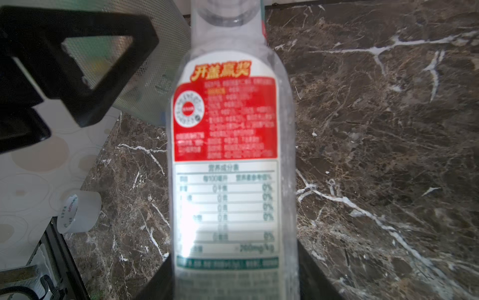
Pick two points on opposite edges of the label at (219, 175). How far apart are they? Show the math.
Real size: about 4.0 cm
Opposite edges: (173, 176), (279, 174)
Size in the image = sqrt((279 - 173)^2 + (176 - 174)^2) = 106 px
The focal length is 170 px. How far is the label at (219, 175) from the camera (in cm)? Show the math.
Distance from the camera = focal length * real size / size in the image = 170 * 4.0 / 106 = 6.4 cm
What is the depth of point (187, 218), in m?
0.062
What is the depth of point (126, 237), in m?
0.364
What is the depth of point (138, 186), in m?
0.395
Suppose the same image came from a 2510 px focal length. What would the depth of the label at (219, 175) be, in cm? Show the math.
Distance from the camera = focal length * real size / size in the image = 2510 * 4.0 / 106 = 94.7 cm
